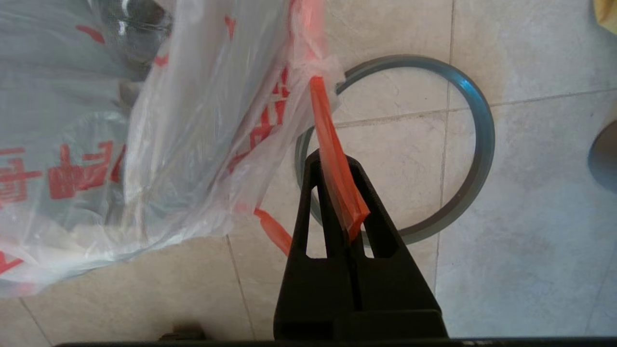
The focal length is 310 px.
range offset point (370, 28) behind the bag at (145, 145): 240 millimeters.
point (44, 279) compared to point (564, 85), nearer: Point (44, 279).
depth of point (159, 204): 103 millimeters.
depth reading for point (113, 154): 108 millimeters.
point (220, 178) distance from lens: 102 millimeters.
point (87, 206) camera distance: 101 millimeters.
